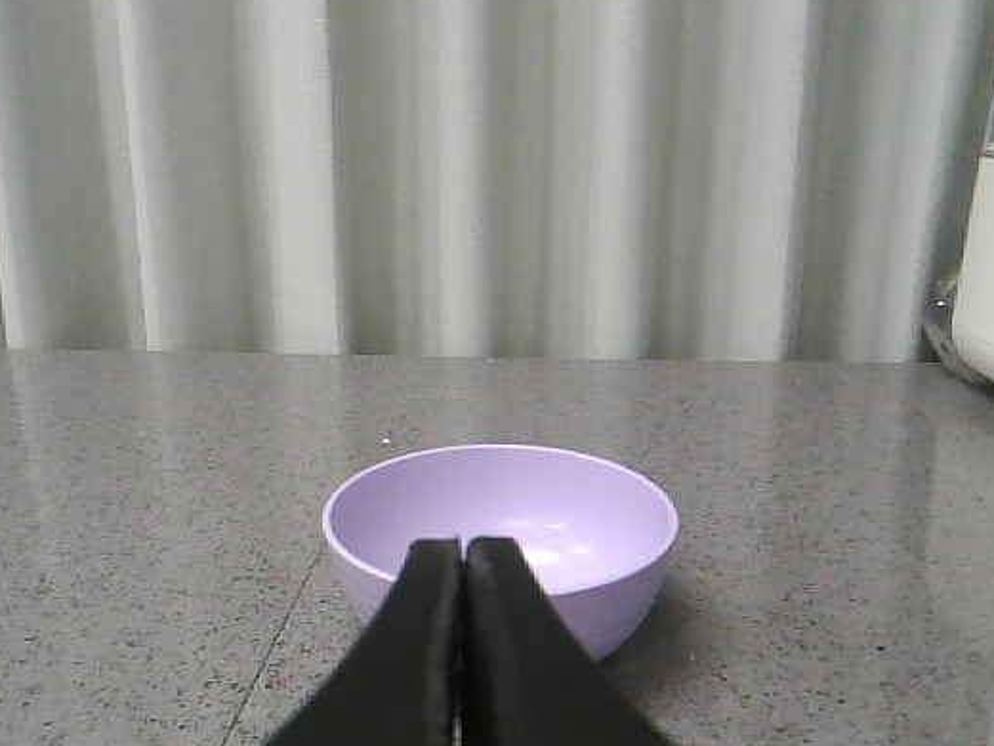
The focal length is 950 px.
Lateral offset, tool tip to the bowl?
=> Estimate: 2 inches to the right.
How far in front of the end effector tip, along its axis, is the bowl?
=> The bowl is 10 inches ahead.
